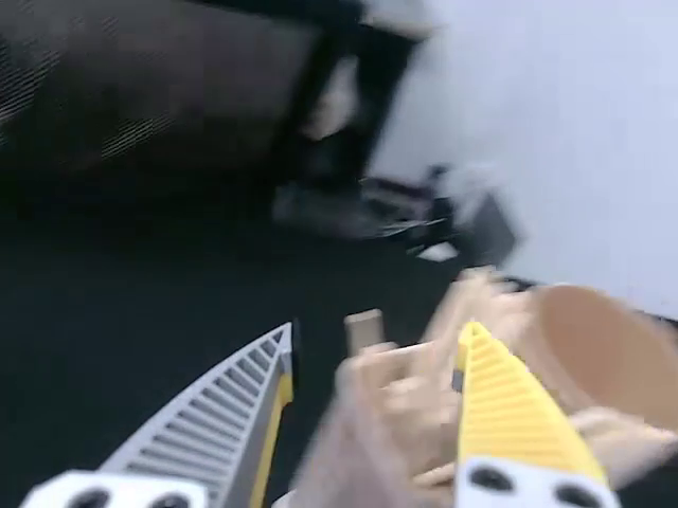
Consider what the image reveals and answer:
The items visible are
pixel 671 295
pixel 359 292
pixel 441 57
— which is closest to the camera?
pixel 359 292

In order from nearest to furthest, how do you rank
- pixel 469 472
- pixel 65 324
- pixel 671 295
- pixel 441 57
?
pixel 469 472 < pixel 65 324 < pixel 671 295 < pixel 441 57

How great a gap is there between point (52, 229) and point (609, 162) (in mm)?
1188

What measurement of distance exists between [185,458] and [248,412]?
0.016 m

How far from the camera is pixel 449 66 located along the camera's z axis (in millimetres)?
1878

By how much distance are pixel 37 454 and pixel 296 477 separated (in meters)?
0.155

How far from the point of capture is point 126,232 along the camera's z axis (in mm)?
434

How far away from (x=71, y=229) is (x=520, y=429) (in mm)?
420

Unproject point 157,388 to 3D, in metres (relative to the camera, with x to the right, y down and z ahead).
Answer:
(-0.117, 0.097, 0.333)

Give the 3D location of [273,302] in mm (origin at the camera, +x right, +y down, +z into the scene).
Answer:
(-47, 48, 423)

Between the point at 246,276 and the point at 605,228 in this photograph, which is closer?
the point at 246,276

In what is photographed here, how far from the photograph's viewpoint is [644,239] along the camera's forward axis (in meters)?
1.023

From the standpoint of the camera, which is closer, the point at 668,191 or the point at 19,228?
the point at 19,228

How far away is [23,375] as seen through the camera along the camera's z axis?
1.028 ft

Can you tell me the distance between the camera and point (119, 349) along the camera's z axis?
34.6 centimetres

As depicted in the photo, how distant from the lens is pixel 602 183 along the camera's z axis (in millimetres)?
1171

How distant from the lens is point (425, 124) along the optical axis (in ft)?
6.614

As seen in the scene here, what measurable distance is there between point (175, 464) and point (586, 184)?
4.401ft

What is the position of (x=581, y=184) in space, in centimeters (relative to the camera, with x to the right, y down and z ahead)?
(64.8, -16.2, 123.9)

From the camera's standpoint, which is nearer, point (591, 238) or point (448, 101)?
point (591, 238)

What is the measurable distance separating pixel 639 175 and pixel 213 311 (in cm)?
104.7

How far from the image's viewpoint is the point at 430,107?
1.978m

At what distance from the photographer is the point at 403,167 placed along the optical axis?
2144 mm
